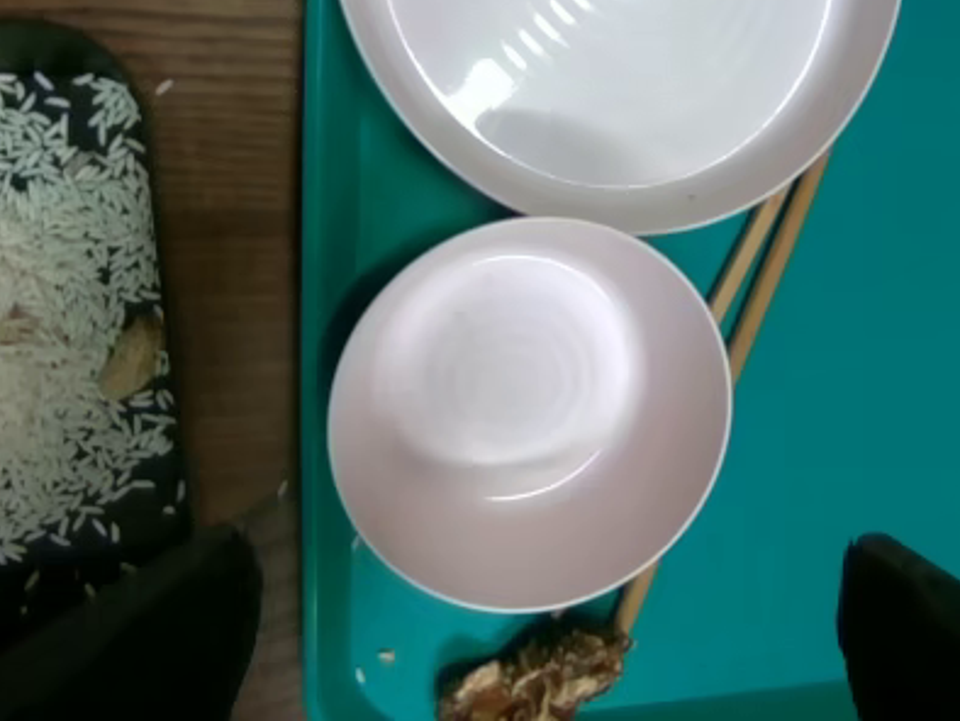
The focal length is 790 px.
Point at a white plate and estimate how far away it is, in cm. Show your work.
Location: (617, 1)
Endpoints: (356, 38), (888, 38)
Size in the image = 888 − 356 = 532 px
Real size ≈ 17.2 cm
Distance from the camera = focal length × real size ÷ size in the image = 790 × 17.2 ÷ 532 = 25.5 cm
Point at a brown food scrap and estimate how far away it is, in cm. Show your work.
Location: (130, 364)
Endpoints: (114, 398), (155, 318)
Size in the image = √((155 − 114)² + (398 − 318)²) = 90 px
Real size ≈ 2.8 cm
Distance from the camera = focal length × real size ÷ size in the image = 790 × 2.8 ÷ 90 = 24.6 cm
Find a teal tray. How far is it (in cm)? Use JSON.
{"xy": [910, 383], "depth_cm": 31.5}
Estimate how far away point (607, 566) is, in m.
0.25
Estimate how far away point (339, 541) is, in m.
0.27
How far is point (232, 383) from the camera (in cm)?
25.6
